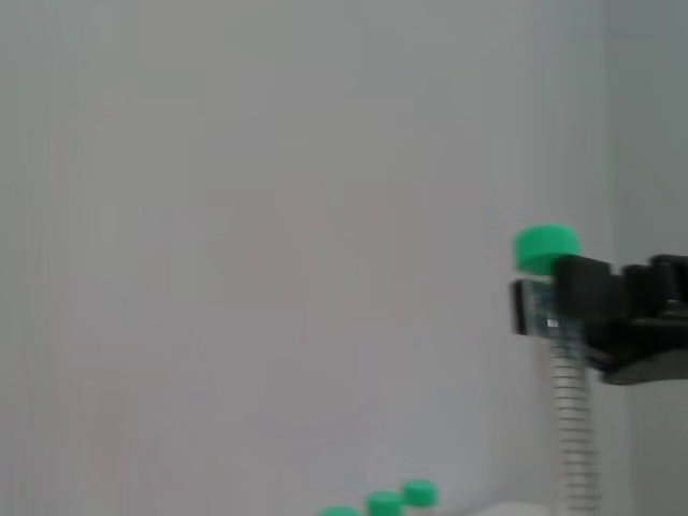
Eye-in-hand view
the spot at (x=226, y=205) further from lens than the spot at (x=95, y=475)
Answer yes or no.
yes

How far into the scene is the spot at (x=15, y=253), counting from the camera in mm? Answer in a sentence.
The spot at (x=15, y=253) sits about 397 mm away.

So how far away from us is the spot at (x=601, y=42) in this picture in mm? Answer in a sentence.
I'd estimate 774 mm.

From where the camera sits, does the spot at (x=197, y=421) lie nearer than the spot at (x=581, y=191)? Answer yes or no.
yes

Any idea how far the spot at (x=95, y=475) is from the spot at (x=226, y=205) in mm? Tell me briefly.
approx 202 mm

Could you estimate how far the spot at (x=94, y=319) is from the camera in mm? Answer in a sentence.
The depth is 423 mm.

